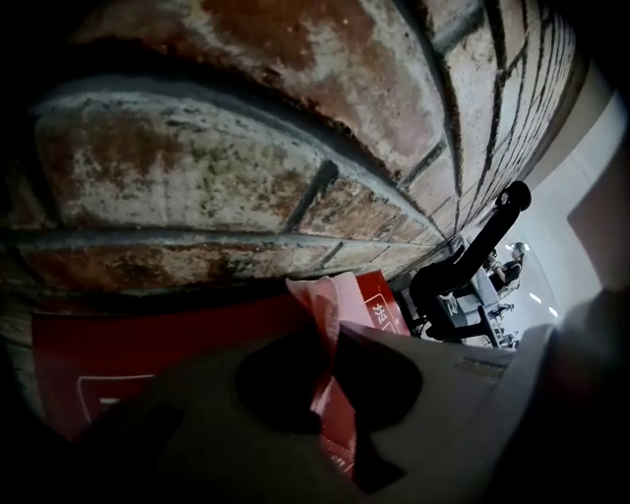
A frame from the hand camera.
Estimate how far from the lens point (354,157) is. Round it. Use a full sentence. Point (354,157) sits 6 cm from the camera.
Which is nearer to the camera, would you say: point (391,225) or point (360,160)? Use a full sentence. Weighing point (391,225) against point (360,160) for camera distance, the nearer is point (360,160).
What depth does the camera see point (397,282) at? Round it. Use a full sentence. The estimated depth of point (397,282) from the camera is 141 cm.
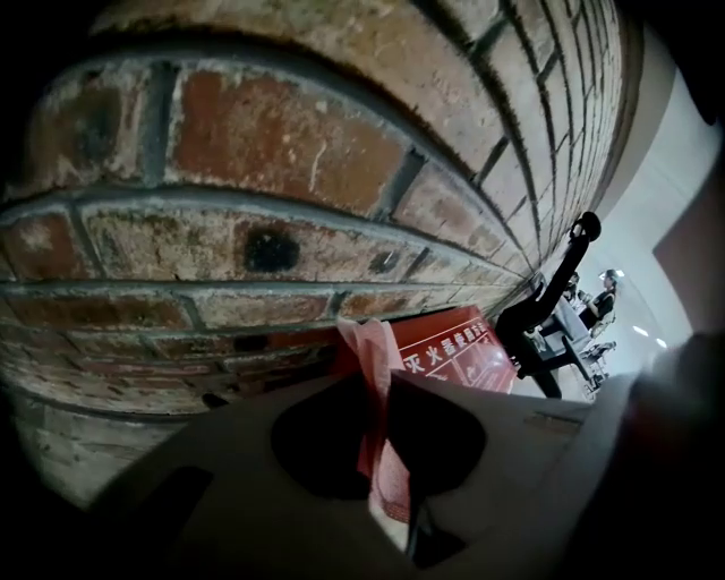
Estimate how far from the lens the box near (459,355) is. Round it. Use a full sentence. The box near (459,355) sits 22 cm from the camera.
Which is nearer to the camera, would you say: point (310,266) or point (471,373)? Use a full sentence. Weighing point (310,266) against point (471,373) for camera distance, the nearer is point (310,266).
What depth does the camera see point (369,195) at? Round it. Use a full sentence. The estimated depth of point (369,195) from the camera is 9 cm.
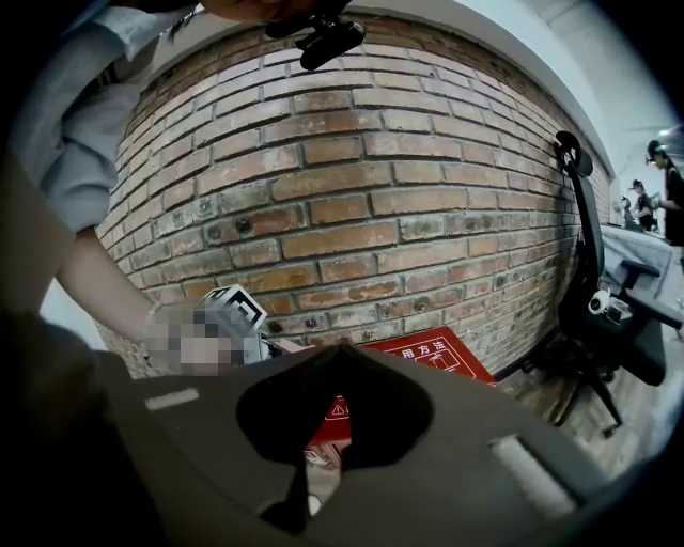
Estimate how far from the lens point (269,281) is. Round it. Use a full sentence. Point (269,281) sits 33 cm from the camera.
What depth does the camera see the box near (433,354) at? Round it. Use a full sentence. The estimated depth of the box near (433,354) from the camera is 30 cm.
